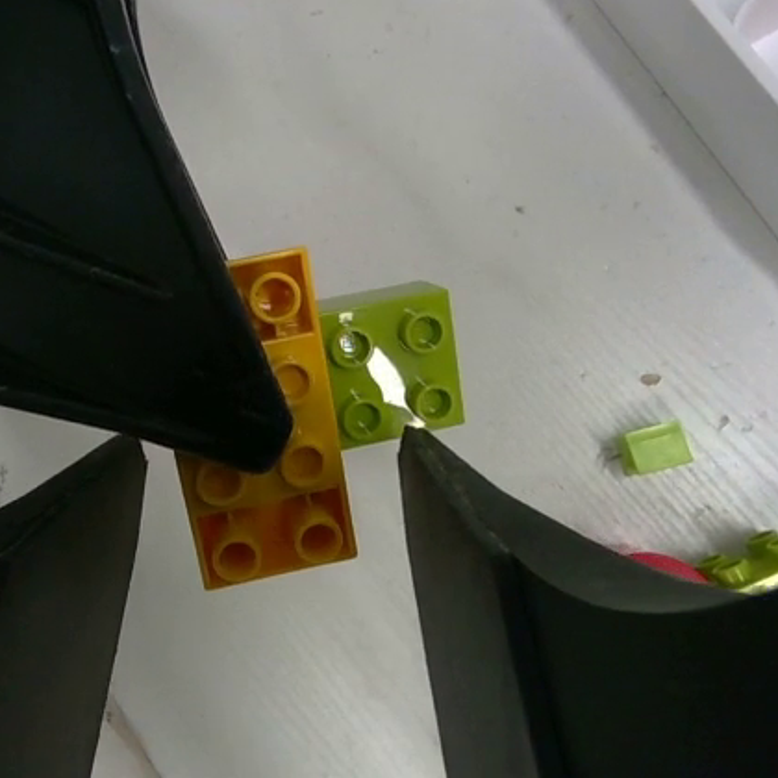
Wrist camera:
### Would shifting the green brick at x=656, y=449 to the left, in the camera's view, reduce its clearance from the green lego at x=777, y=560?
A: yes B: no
B

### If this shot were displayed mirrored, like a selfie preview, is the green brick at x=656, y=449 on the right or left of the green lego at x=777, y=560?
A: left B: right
B

